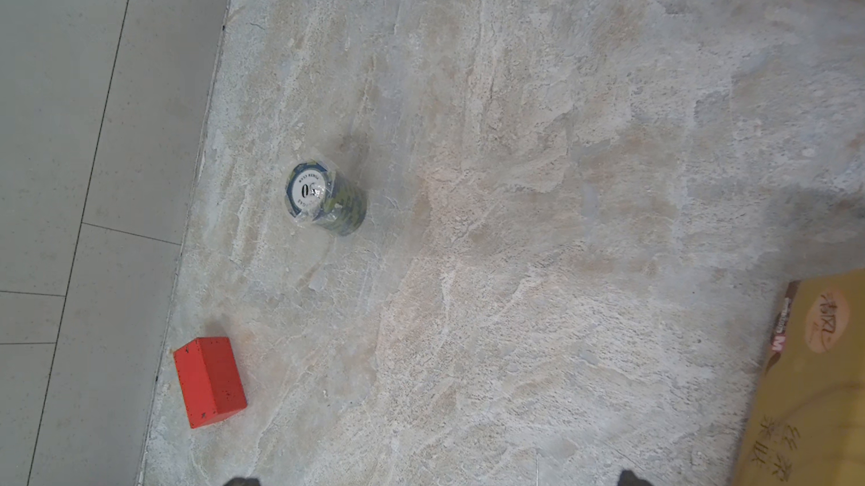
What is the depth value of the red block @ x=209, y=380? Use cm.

approx. 28.2 centimeters

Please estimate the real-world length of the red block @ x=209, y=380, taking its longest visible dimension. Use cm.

approx. 6.0 centimeters

